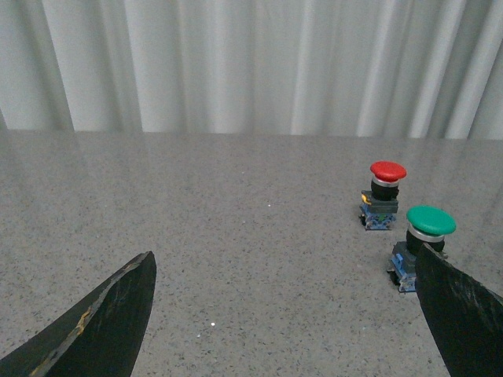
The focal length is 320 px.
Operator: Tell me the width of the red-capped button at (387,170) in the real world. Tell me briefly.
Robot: The red-capped button at (387,170) is roughly 3.6 cm across.
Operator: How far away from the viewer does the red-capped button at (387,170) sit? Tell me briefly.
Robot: Measured from the camera, the red-capped button at (387,170) is 33.9 cm away.
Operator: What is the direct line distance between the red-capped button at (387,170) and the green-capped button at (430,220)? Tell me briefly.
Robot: From the red-capped button at (387,170) to the green-capped button at (430,220) it is 8.9 cm.
